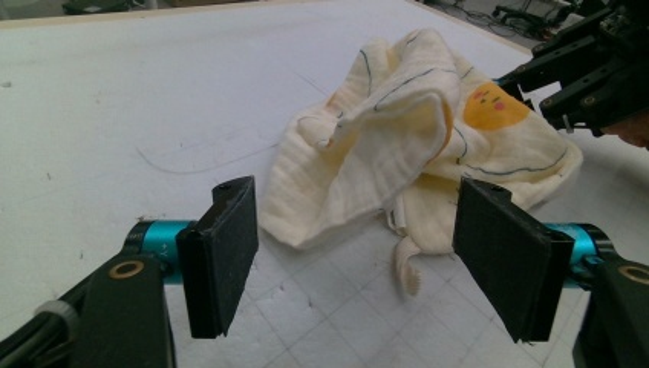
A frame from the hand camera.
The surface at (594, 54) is 7.4 cm above the tabletop.
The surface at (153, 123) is 0.0 cm above the tabletop.
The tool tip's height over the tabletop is 5.3 cm.
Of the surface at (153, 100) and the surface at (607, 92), the surface at (153, 100) is lower.
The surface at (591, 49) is 7.6 cm above the tabletop.
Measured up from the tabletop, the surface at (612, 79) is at 7.2 cm.
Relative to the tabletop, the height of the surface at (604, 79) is 7.1 cm.
